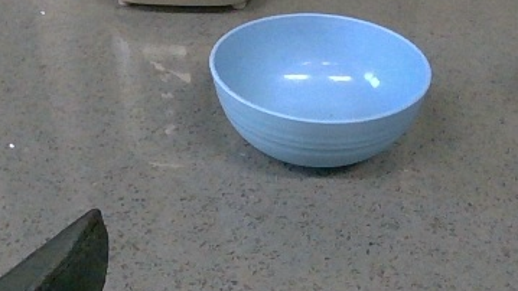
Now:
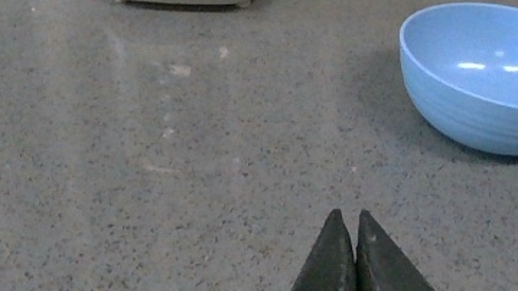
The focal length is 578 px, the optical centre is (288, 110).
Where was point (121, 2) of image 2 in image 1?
[126, 4]
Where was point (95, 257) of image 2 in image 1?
[109, 224]
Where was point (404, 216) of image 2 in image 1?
[387, 188]
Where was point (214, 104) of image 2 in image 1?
[213, 94]
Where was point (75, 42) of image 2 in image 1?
[83, 41]
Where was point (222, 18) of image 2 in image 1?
[220, 18]
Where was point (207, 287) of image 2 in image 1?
[209, 248]
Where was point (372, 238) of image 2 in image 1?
on the gripper
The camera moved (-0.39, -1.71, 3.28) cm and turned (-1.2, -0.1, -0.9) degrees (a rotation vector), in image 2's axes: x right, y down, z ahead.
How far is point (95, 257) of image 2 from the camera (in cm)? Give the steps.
In image 1: (109, 224)
Lens distortion: small
Without the rotation = (109, 224) rotated by (1.2, 0.1, 0.9) degrees = (109, 209)
Disparity in y = 209 - 257 = -48 px
Pixels from centre = 209 - 110 = 99 px
Depth = (focal length * move down - pixels from centre * move ahead) / disparity = (578 * (-1.71) - 99 * 3.28) / (-48) = (-988.38 - 324.72) / (-48) = -1313.1 / (-48) = 27.4 cm
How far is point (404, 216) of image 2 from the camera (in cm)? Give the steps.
In image 1: (387, 188)
Lens distortion: small
Without the rotation = (387, 188) rotated by (1.2, 0.1, 0.9) degrees = (387, 177)
Disparity in y = 177 - 216 = -39 px
Pixels from centre = 177 - 110 = 67 px
Depth = (focal length * move down - pixels from centre * move ahead) / disparity = (578 * (-1.71) - 67 * 3.28) / (-39) = (-988.38 - 219.76) / (-39) = -1208.14 / (-39) = 31.0 cm
